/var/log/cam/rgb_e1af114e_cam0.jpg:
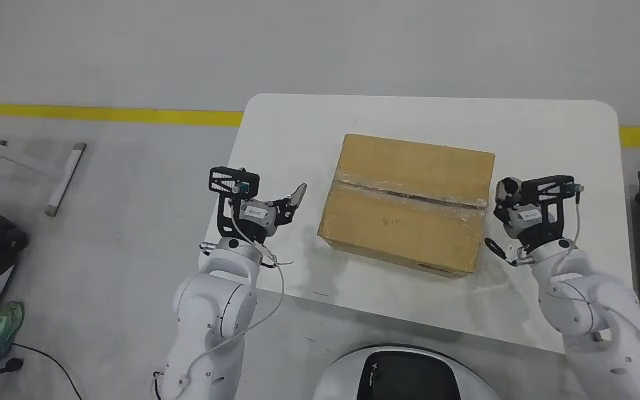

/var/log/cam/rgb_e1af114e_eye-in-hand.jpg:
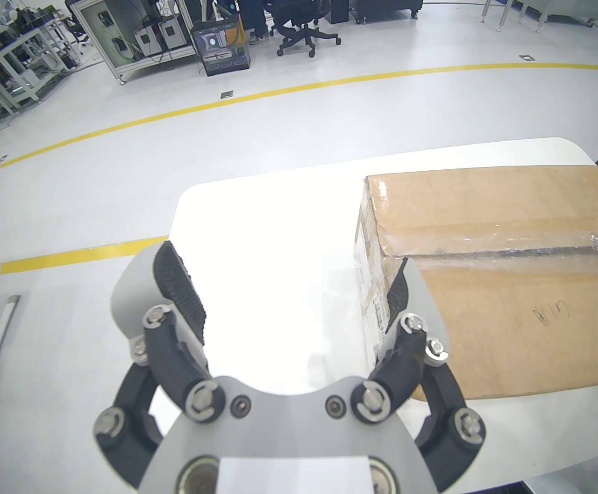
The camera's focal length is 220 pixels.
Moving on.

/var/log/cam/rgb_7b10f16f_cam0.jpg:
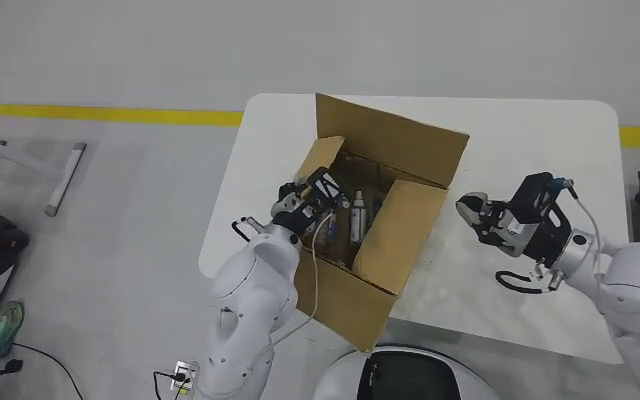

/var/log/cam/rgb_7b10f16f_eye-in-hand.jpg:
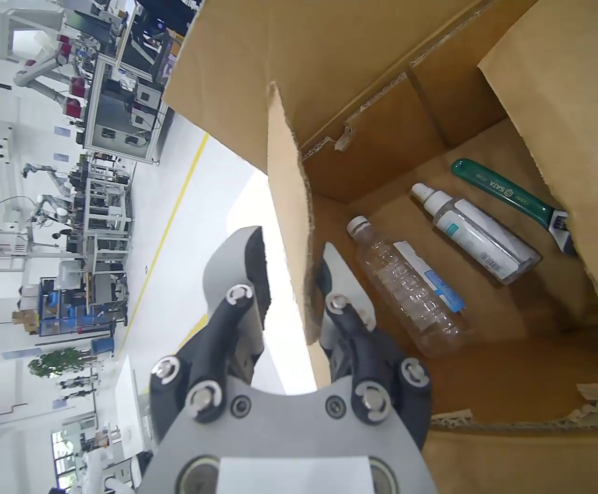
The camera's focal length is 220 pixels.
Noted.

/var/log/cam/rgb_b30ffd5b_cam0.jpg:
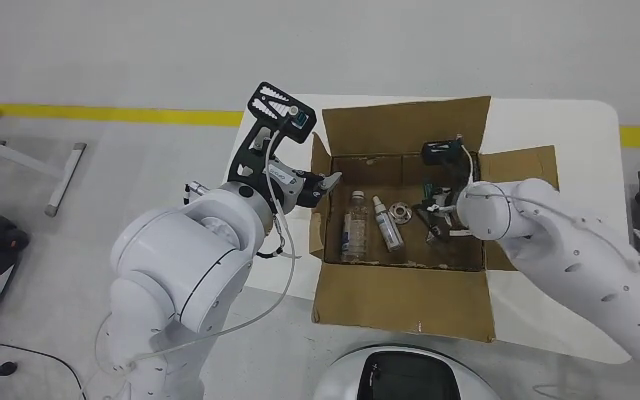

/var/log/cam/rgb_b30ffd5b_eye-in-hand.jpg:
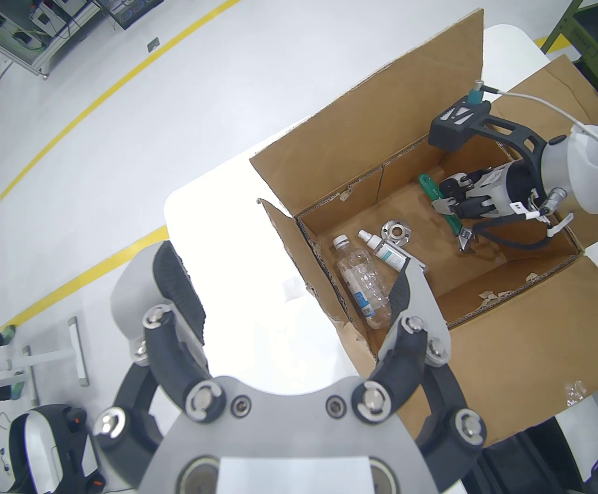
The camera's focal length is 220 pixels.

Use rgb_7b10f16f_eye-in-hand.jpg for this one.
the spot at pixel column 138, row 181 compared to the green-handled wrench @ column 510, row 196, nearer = the green-handled wrench @ column 510, row 196
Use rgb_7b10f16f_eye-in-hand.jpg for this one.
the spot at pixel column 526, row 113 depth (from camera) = 14 centimeters
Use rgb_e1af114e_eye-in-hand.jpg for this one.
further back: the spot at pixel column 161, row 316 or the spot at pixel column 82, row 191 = the spot at pixel column 82, row 191
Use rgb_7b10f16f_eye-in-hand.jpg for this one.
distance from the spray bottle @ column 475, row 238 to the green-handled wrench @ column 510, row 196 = 6 centimeters
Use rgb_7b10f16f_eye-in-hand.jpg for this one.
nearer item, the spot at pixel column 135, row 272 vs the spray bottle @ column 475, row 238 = the spray bottle @ column 475, row 238
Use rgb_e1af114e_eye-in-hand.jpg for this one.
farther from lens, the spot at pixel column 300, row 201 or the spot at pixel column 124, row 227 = the spot at pixel column 124, row 227
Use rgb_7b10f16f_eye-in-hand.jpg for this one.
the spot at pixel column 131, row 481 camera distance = 288 centimeters
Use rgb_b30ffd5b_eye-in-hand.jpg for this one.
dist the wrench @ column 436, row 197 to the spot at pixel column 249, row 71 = 154 centimeters
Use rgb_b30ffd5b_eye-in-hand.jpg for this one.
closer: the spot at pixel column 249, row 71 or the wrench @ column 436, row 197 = the wrench @ column 436, row 197
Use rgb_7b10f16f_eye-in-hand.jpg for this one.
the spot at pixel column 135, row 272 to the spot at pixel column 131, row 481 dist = 320 centimeters
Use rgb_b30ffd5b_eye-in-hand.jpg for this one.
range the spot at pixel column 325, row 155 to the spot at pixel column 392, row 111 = 10 centimeters
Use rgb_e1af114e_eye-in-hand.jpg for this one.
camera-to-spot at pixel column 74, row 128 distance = 217 centimeters
